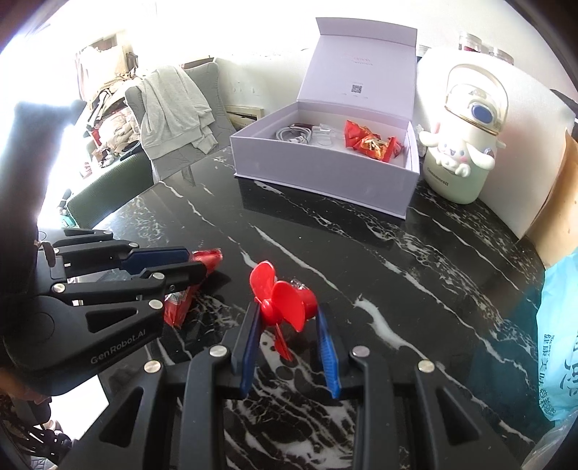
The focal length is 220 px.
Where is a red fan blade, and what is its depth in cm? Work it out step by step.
Location: (285, 299)
Opposite edges: (274, 285), (304, 321)
Apparent size = √((304 - 274)² + (321 - 285)²) = 47 px
Physical size ≈ 2.2 cm
Distance from the camera = focal length · physical size / apparent size = 220 · 2.2 / 47 = 10.3 cm
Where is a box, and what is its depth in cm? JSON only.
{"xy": [360, 77], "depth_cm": 32.1}
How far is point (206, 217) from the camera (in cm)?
23.7
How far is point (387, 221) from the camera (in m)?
0.22
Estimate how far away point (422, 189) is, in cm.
26.1
